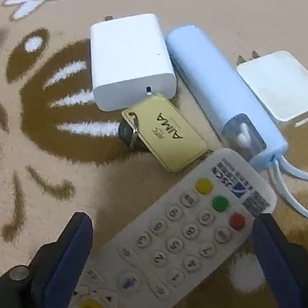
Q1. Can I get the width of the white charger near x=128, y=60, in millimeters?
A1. It's about 49 mm across.

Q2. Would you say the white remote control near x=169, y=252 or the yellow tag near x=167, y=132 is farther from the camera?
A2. The yellow tag is the farther one.

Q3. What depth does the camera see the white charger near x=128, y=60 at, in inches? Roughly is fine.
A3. I'd estimate 6 in.

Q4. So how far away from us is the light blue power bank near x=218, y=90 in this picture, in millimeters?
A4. 151 mm or so.

